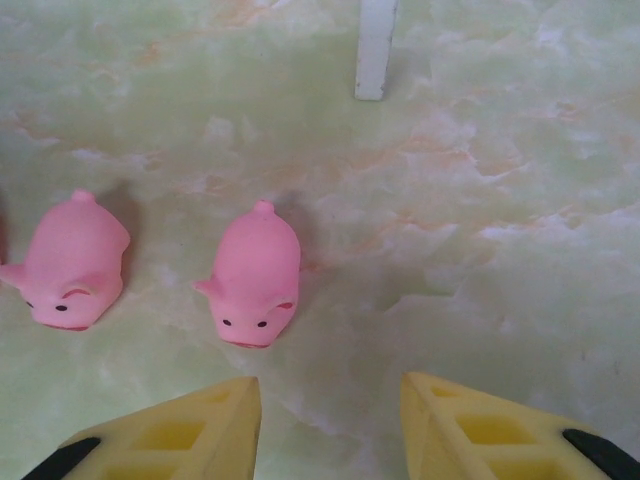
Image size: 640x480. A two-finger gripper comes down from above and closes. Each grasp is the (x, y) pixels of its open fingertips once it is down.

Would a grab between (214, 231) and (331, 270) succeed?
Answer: Yes

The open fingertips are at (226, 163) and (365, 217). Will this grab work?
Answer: No

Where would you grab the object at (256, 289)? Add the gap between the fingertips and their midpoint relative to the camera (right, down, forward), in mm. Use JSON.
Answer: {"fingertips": [[196, 258], [334, 300]], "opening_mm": 54, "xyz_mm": [-22, 14, 145]}

